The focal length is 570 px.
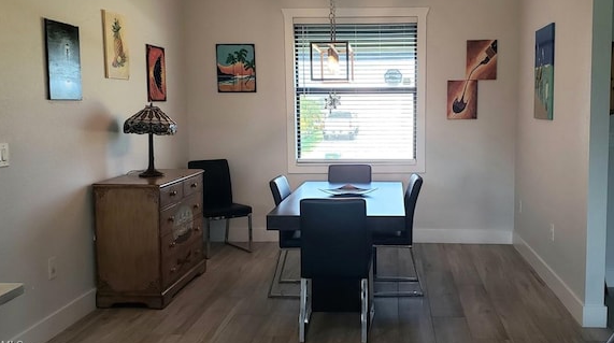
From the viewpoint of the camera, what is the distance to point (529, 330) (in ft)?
11.6

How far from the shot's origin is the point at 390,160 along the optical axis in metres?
5.77

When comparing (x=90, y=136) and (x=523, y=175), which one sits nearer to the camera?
(x=90, y=136)

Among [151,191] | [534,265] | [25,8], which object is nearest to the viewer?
[25,8]

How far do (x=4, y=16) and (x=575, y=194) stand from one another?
3.63m

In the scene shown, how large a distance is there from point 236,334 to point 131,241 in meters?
1.01

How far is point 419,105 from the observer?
18.5 ft

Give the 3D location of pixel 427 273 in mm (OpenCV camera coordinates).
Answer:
(1000, 848, 4744)

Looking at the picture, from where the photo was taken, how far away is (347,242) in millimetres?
3258

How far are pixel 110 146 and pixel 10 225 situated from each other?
1174 millimetres

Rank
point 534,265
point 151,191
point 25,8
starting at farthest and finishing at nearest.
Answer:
point 534,265, point 151,191, point 25,8

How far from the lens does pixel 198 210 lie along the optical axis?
4.73 meters

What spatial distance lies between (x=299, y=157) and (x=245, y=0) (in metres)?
1.67

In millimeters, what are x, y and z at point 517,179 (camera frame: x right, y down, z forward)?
(2029, 72, 5488)

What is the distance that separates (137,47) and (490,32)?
3296 mm

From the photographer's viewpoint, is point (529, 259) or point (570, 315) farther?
point (529, 259)

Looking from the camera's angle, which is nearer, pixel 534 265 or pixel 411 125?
pixel 534 265

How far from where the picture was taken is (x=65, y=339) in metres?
3.49

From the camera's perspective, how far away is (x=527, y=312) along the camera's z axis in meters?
3.84

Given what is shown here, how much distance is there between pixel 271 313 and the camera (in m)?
3.91

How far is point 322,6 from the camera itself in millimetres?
5618

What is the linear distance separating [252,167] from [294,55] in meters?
1.22

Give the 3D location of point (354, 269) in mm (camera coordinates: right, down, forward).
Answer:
(272, 562, 3284)
